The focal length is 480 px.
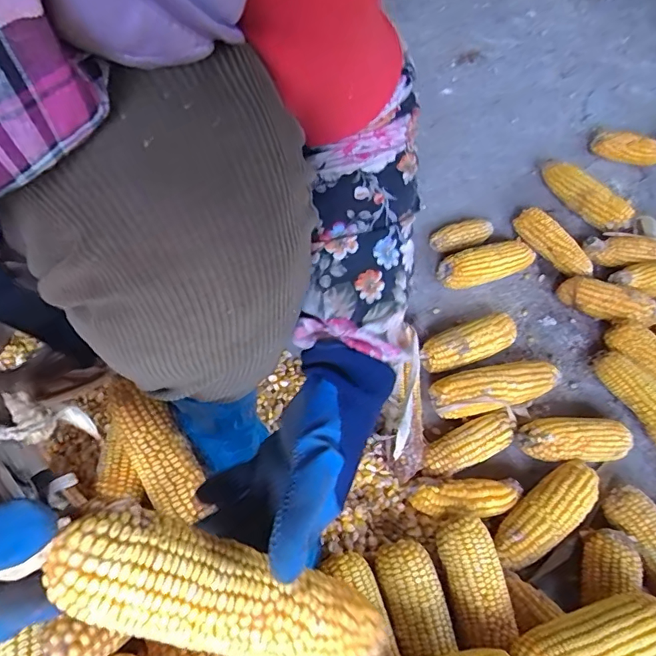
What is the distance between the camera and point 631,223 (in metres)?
0.783

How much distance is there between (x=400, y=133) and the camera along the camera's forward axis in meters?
0.332

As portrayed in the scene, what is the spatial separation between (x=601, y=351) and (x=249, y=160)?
65.7 cm

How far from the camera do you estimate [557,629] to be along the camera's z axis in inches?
17.23

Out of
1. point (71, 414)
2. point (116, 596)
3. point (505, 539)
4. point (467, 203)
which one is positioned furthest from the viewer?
point (467, 203)

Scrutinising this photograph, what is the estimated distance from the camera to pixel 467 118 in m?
1.034

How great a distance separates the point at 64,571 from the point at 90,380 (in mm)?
247

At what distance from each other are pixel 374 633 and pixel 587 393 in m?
0.532

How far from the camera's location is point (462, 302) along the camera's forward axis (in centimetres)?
76.5

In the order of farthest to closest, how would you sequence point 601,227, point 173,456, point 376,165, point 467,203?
1. point 467,203
2. point 601,227
3. point 173,456
4. point 376,165

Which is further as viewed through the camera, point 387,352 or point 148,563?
point 387,352

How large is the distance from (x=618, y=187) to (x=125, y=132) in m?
1.001

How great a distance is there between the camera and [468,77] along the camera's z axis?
1109mm

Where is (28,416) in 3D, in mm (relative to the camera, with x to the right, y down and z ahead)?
(-167, 49, 268)

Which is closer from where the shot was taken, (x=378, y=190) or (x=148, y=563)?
(x=148, y=563)

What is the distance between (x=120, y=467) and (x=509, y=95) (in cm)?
102.4

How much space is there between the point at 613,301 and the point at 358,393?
1.860 feet

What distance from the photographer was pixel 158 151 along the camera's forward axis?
16.4cm

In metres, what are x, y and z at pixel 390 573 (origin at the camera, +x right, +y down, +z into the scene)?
(0.062, 0.242, 0.472)

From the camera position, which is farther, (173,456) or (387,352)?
(173,456)

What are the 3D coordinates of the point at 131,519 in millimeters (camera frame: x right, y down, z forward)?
(-106, 103, 258)

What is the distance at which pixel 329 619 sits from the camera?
283 mm

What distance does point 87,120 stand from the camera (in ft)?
0.475
